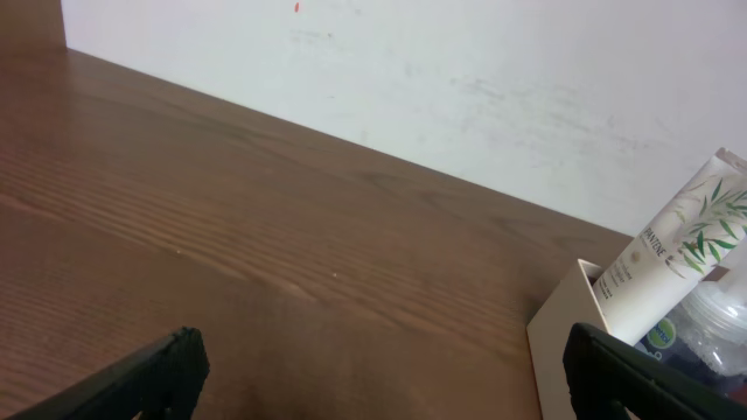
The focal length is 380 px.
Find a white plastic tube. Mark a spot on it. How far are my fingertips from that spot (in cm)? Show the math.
Where the fingertips would meet: pixel (373, 345), depth ~ 9.5 cm
White plastic tube: pixel (696, 229), depth ~ 24.0 cm
Forward = object depth - fingertip depth = 24.0 - 9.5 = 14.5 cm
Right of the fingertips ~ 20.5 cm
Down from the fingertips ~ -2.2 cm
Distance = sqrt(forward**2 + right**2 + down**2) = sqrt(14.5**2 + 20.5**2 + (-2.2)**2) = 25.2 cm
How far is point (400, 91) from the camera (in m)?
0.57
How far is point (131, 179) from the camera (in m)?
0.38
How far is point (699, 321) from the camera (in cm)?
25.8
